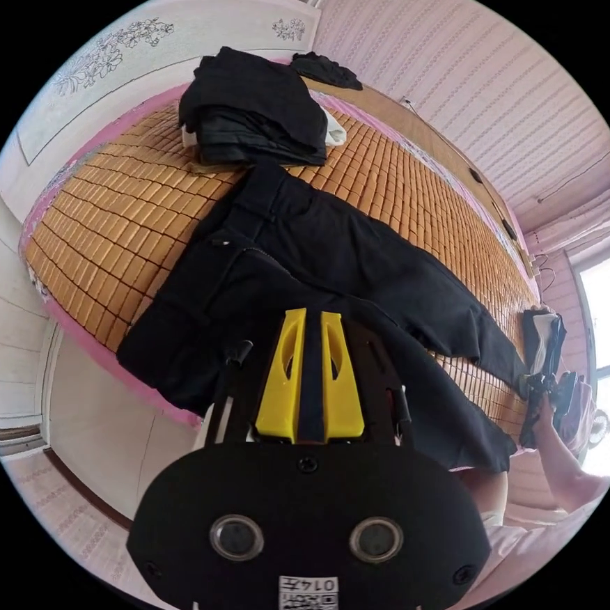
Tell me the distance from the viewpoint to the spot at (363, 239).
30.4 centimetres.
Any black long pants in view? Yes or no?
Yes.
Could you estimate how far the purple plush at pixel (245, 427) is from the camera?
Purple plush not found.
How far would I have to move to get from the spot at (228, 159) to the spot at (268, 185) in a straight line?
8.7 centimetres.
